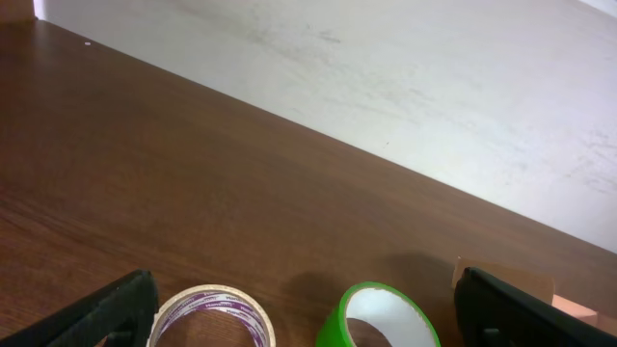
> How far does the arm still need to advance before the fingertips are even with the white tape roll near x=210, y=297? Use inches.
4.3 in
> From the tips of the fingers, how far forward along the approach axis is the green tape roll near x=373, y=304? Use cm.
13.3 cm
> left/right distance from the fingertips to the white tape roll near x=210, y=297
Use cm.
7.9 cm to the left
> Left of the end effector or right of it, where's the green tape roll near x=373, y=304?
Right
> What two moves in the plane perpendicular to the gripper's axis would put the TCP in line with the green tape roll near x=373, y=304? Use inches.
2.3 in to the right, 6.3 in down
